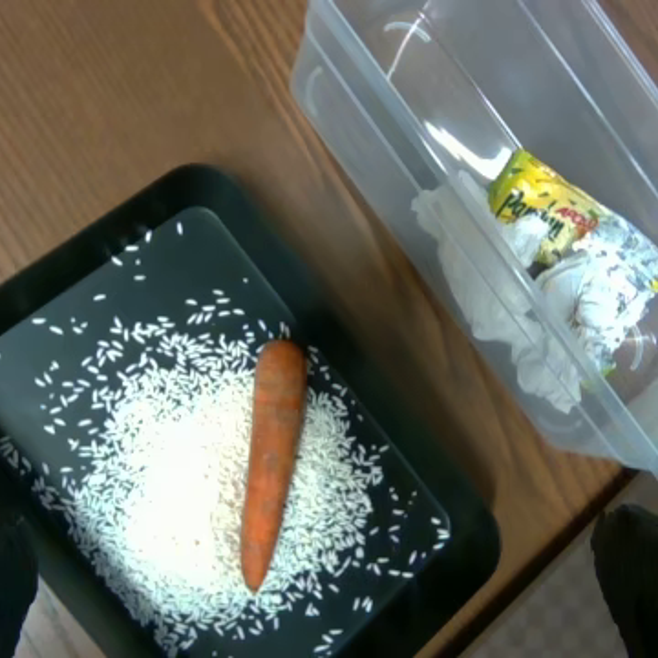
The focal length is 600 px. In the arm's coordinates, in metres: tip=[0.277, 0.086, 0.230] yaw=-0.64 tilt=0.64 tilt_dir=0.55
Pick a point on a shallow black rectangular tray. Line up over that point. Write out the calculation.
Shallow black rectangular tray: at (419, 604)
Where the gripper would land: (193, 445)
Offset right in the image ≈ 0.128 m
Offset up in the image ≈ -0.089 m
Image right, in the arm's axes = (cos(yaw), sin(yaw)) = (cos(-0.64), sin(-0.64)) = (0.802, -0.597)
Image up, in the arm's axes = (-sin(yaw), cos(yaw)) = (0.597, 0.802)
Move = offset right * image right + offset up * image up = 0.128 * (0.802, -0.597) + (-0.089) * (0.597, 0.802) = (0.050, -0.148) m
Target = tip + move = (0.277, 0.086) + (0.050, -0.148) = (0.327, -0.062) m
Length of the move = sqrt(0.050^2 + (-0.148)^2) = 0.156 m
Lined up to begin with (within 0.02 m)? 0.156 >= 0.02, so no
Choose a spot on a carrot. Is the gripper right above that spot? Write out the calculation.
Carrot: at (280, 373)
Where the gripper would land: (193, 445)
Offset right in the image ≈ 0.042 m
Offset up in the image ≈ 0.039 m
Image right, in the arm's axes = (cos(yaw), sin(yaw)) = (cos(-0.64), sin(-0.64)) = (0.802, -0.597)
Image up, in the arm's axes = (-sin(yaw), cos(yaw)) = (0.597, 0.802)
Move = offset right * image right + offset up * image up = 0.042 * (0.802, -0.597) + 0.039 * (0.597, 0.802) = (0.057, 0.006) m
Target = tip + move = (0.277, 0.086) + (0.057, 0.006) = (0.334, 0.092) m
Length of the move = sqrt(0.057^2 + 0.006^2) = 0.057 m
Lined up (within 0.02 m)? 0.057 >= 0.02, so no
